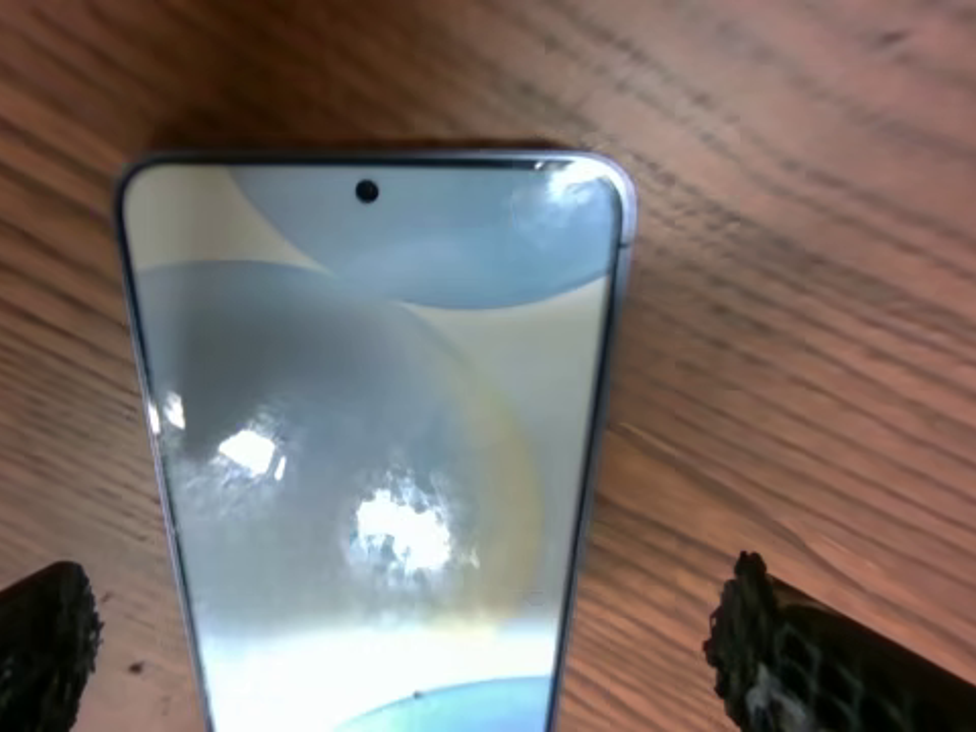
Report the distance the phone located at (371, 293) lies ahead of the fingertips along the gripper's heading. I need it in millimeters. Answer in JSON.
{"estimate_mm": 29}
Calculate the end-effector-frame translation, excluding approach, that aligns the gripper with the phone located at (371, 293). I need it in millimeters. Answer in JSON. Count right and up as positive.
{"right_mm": -6, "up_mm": 36}
